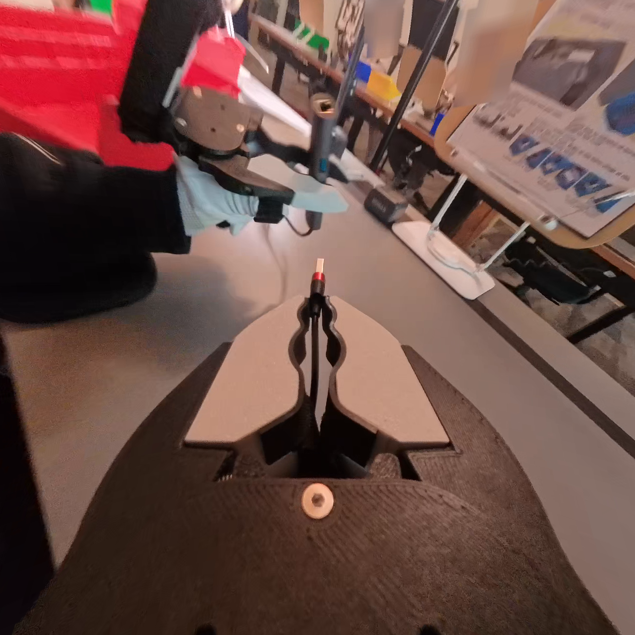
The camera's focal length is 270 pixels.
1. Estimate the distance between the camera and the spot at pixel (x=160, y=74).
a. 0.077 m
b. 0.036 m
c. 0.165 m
c.
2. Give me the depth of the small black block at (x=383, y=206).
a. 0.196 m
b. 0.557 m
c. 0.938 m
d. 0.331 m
b.
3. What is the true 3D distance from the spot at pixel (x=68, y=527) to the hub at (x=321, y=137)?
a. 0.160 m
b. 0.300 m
b.
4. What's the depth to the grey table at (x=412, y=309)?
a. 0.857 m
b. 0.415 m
b.
